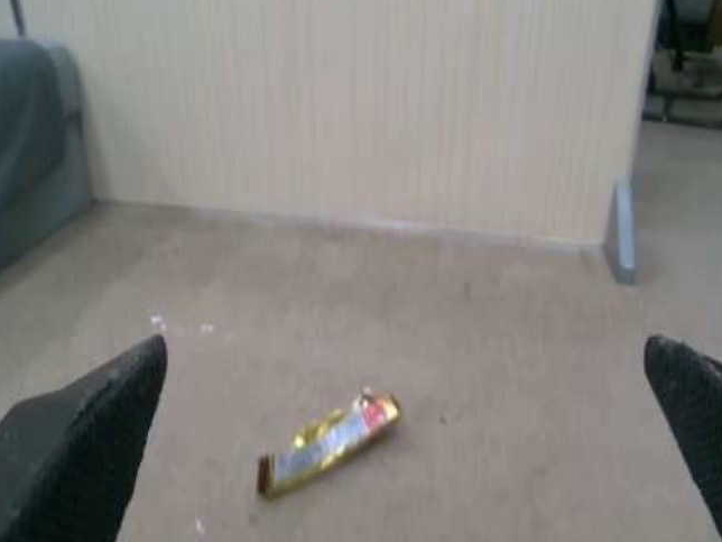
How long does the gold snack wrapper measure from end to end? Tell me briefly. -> I'd guess 19.8 cm.
